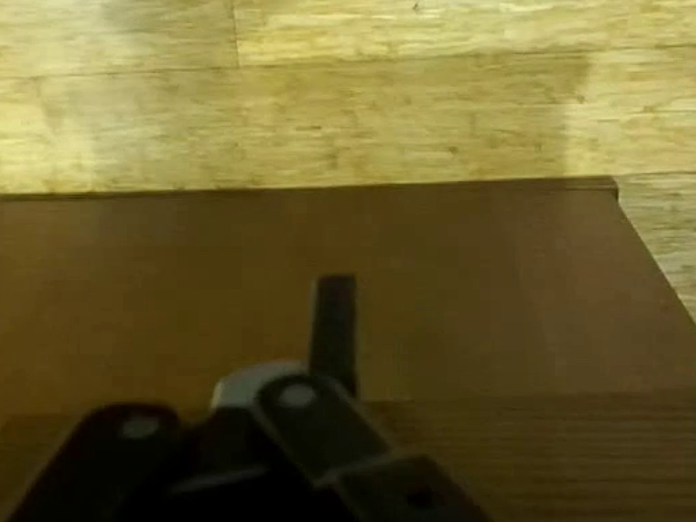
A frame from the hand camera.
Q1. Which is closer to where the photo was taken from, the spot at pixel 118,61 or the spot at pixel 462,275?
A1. the spot at pixel 462,275

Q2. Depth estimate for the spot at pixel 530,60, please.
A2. 104.8 centimeters

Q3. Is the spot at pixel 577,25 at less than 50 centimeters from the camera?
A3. no

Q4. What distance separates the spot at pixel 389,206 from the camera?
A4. 103.5 centimeters

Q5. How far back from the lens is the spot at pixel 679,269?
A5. 115.5 centimeters

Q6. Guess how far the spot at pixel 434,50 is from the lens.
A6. 104.3 centimeters

